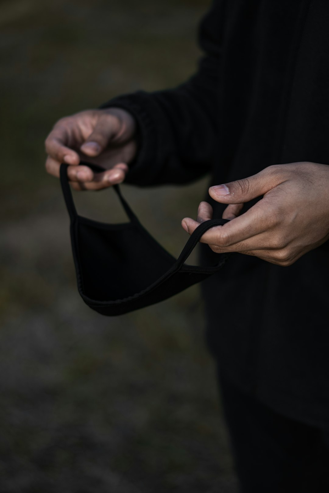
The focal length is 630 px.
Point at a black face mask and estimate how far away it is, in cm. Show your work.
Position in the image: (128, 259)
Opposite edges: (70, 236), (199, 281)
Span in the image = √((199 − 70)² + (281 − 236)²) = 137 px
Actual span ≈ 15.0 cm
Distance from the camera = focal length × actual span ÷ span in the image = 630 × 15.0 ÷ 137 = 69.0 cm
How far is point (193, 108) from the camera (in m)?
0.815
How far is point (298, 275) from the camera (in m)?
0.694
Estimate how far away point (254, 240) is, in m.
0.549
